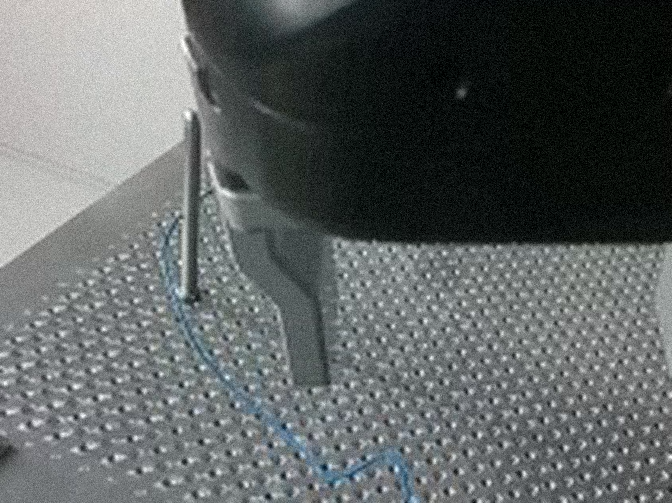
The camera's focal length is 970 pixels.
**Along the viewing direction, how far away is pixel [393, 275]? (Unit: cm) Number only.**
81.7

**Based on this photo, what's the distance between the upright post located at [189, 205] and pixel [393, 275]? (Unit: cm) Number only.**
19.2

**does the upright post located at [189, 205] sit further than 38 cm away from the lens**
yes

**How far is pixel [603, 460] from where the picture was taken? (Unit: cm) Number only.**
66.4

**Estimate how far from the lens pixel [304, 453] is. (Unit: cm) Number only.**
64.1

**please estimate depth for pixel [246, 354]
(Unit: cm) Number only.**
71.7

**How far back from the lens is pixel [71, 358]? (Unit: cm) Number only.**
69.5

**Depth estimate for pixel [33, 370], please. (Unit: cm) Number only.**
67.9

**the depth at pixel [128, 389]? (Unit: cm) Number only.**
67.5

